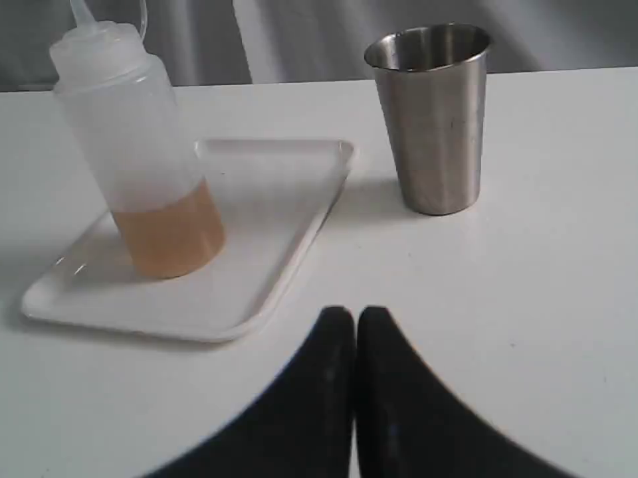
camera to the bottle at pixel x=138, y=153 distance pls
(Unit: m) Its depth is about 0.401 m.
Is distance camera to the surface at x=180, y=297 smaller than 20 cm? no
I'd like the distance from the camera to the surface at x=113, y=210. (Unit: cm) That's 43.5 cm.
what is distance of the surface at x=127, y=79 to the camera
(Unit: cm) Roughly 37.7 cm from the viewpoint.
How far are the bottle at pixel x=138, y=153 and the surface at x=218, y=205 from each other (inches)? Roughly 5.3 in in a straight line.
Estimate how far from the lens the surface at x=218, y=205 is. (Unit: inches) Approximately 20.8 in.
